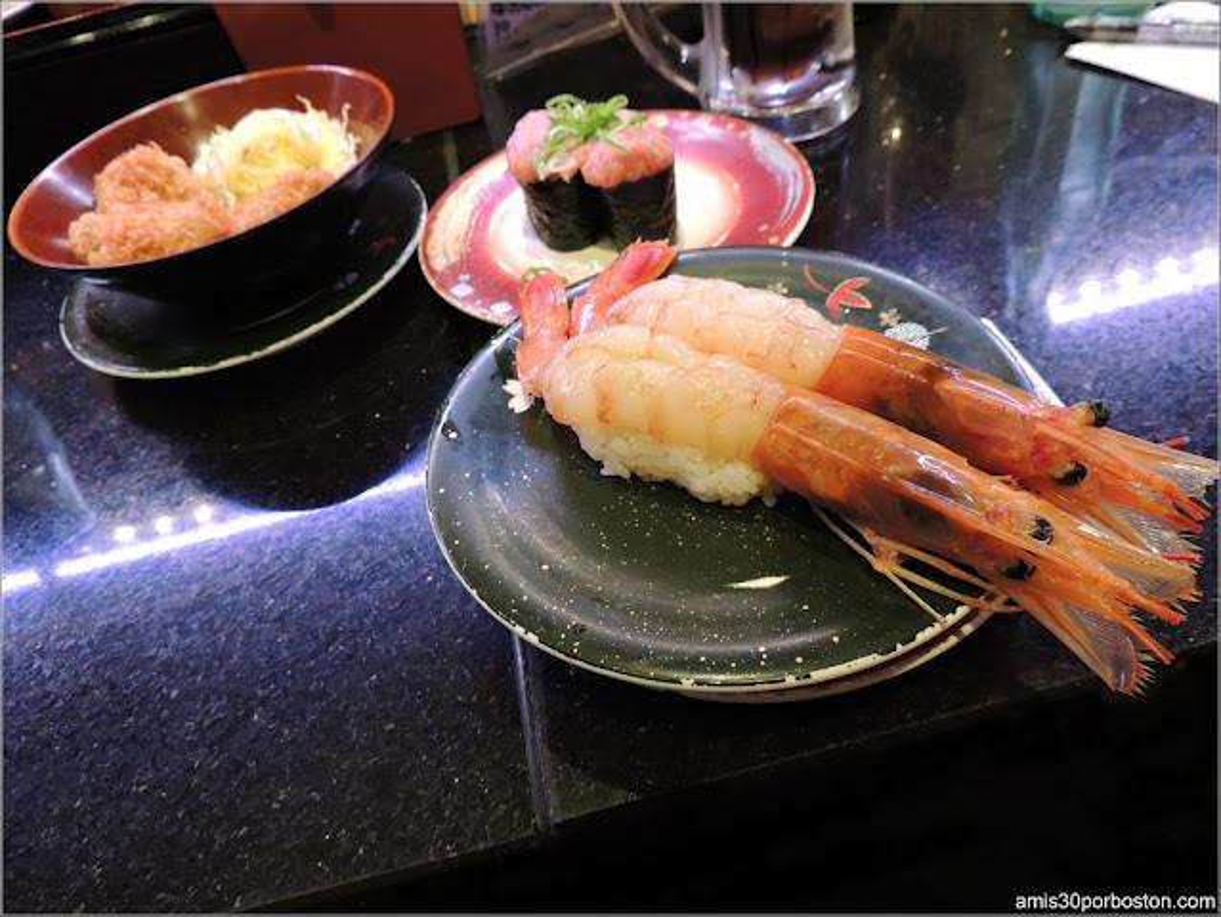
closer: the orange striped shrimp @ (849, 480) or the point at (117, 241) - The orange striped shrimp @ (849, 480)
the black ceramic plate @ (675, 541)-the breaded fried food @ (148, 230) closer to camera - The black ceramic plate
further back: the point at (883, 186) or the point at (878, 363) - The point at (883, 186)
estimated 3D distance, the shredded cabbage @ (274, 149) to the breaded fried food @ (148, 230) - 2.6in
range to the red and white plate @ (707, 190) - 13.5in
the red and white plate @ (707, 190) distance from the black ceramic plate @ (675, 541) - 6.7in
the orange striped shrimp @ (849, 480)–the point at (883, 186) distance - 7.2in
